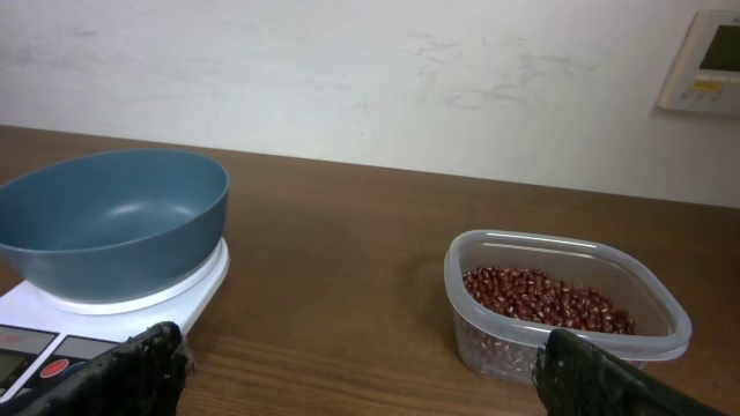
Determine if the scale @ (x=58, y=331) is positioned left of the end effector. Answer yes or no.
yes
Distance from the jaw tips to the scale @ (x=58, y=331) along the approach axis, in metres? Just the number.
0.136
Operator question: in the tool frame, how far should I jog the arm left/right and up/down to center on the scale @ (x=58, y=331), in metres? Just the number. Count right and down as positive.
[-0.226, 0.124]
